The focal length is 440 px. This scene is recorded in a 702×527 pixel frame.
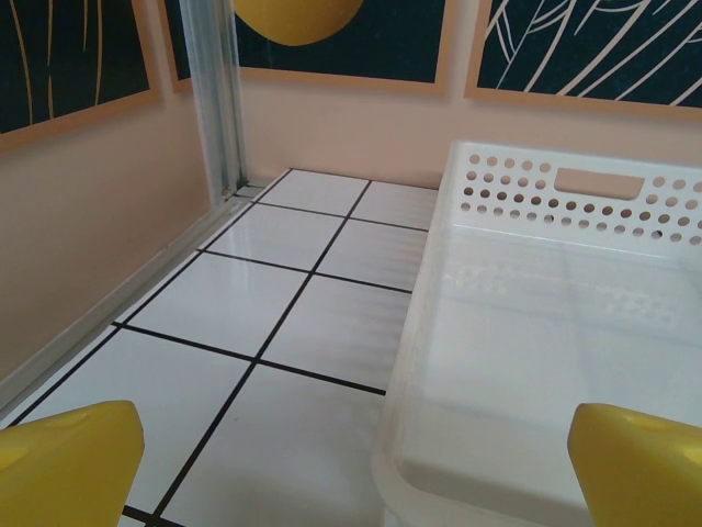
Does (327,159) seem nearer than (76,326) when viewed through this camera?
No

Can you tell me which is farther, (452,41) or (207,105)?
(207,105)

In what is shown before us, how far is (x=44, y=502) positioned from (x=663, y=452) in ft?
0.322

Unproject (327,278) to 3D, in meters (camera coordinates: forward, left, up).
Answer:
(0.342, 0.017, -0.010)

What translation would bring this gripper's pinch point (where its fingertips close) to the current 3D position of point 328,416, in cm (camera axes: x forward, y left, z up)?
(14.2, 1.2, -4.8)

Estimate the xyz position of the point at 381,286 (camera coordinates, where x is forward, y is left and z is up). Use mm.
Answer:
(336, -25, -15)

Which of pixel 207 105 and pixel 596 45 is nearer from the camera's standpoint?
pixel 596 45

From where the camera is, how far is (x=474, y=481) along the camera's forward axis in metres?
0.205

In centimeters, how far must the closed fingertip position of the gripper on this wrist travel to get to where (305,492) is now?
13.0

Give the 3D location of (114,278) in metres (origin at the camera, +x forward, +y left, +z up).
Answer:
(0.377, 0.205, -0.011)

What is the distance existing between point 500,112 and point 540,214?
0.390ft

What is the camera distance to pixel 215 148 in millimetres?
504

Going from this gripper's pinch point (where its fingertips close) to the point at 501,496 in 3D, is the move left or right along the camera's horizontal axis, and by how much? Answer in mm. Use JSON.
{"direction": "right", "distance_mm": 69}

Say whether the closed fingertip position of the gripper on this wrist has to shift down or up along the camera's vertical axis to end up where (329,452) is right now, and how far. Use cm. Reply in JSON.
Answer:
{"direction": "down", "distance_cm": 6.0}

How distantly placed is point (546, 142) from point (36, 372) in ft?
1.554

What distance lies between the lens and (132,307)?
305mm

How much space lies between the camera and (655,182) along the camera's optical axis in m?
0.355

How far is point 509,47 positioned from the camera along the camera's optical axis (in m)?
0.403

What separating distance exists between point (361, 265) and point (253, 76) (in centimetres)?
27.0

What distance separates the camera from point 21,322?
29.6cm

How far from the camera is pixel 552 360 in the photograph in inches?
10.68

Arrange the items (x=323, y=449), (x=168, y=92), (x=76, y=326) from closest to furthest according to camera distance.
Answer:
(x=323, y=449)
(x=76, y=326)
(x=168, y=92)

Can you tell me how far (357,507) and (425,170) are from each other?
1.220ft

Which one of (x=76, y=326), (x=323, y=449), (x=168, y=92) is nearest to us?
(x=323, y=449)

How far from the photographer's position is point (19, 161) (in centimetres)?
28.9

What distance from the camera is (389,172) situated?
1.634 feet

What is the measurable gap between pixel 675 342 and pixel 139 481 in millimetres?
331
